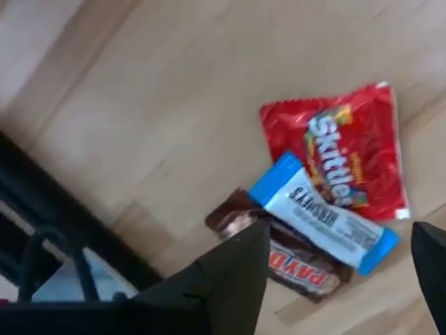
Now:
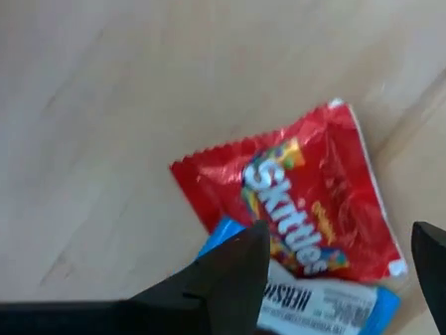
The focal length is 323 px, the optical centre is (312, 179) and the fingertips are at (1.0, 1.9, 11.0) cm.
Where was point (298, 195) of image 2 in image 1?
[343, 145]
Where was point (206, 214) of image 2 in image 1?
[275, 147]
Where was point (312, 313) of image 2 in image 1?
[336, 230]
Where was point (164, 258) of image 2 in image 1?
[236, 174]
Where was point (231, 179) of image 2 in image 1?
[299, 125]
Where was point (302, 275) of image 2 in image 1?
[333, 204]
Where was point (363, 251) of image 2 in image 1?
[379, 196]
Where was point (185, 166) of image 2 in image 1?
[268, 110]
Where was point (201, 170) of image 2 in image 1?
[278, 115]
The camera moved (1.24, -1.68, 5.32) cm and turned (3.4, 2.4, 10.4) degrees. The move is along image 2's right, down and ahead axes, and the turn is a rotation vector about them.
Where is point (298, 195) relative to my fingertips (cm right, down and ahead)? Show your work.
In image 1: (343, 145)
Lens distortion: small
With the camera's turn undone = (343, 145) rotated by (-3.4, -2.4, -10.4) degrees = (324, 160)
Parallax in y = 160 − 195 = -35 px
Pixels from centre = 160 − 179 = -19 px
Depth = (focal length × move down − pixels from centre × move ahead) / parallax = (323 × (-1.68) − (-19) × 5.32) / (-35) = (-542.64 − (-101.08)) / (-35) = -441.56 / (-35) = 12.6 cm
Right of the camera = (x − centre x) × depth / focal length = (298 − 312) × 12.6 / 323 = -0.5 cm
Down from the camera = (y − centre y) × depth / focal length = (195 − 179) × 12.6 / 323 = 0.6 cm
From the fingertips = (right, down, depth) − fingertips = (-0.5, 0.6, 12.6) − (1.0, 1.9, 11.0) = (-1.5, -1.3, 1.6) cm
If I closed now, would that point be between the fingertips? no
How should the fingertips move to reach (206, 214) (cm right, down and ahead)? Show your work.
In image 1: (275, 147)
Lens distortion: small
With the camera's turn undone = (275, 147) rotated by (-3.4, -2.4, -10.4) degrees = (258, 174)
Parallax in x = 258 − 206 = 52 px
Pixels from centre = 258 − 312 = -54 px
Depth = (focal length × move right − pixels from centre × move ahead) / parallax = (323 × 1.24 − (-54) × 5.32) / 52 = (400.52 − (-287.28)) / 52 = 687.8 / 52 = 13.2 cm
Right of the camera = (x − centre x) × depth / focal length = (206 − 312) × 13.2 / 323 = -4.3 cm
Down from the camera = (y − centre y) × depth / focal length = (214 − 179) × 13.2 / 323 = 1.4 cm
From the fingertips = (right, down, depth) − fingertips = (-4.3, 1.4, 13.2) − (1.0, 1.9, 11.0) = (-5.3, -0.5, 2.2) cm
If I closed now, would that point be between the fingertips? no
